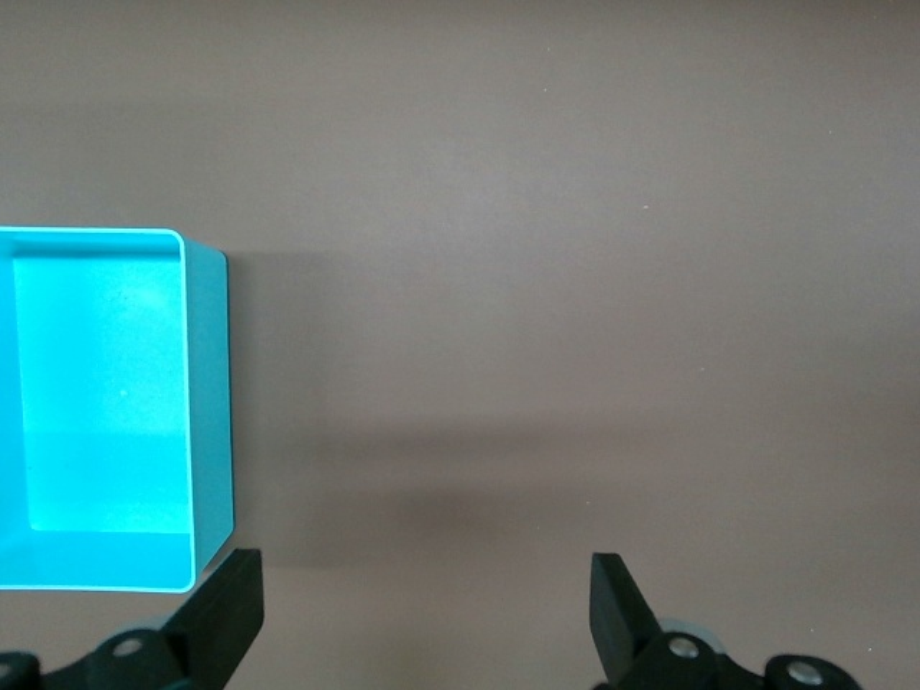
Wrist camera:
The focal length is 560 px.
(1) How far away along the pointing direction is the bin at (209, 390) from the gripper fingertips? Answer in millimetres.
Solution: 359 mm
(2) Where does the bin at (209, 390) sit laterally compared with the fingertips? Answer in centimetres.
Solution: left: 23.1 cm
